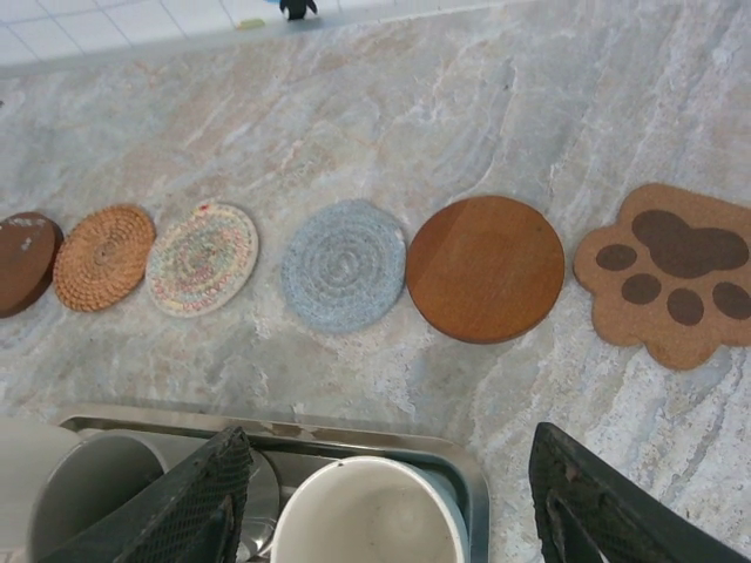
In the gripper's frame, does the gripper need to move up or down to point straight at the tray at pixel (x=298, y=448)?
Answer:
down
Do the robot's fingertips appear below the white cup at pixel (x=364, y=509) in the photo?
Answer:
no
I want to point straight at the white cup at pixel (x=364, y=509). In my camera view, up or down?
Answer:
down
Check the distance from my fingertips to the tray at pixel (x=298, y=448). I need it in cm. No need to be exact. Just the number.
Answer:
24
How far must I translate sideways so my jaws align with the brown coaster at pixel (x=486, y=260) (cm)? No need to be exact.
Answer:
right by 7
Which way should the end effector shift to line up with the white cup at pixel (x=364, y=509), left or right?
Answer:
left
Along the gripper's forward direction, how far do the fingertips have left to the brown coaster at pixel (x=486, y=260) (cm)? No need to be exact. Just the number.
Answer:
23
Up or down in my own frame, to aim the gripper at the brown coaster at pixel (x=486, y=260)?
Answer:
down
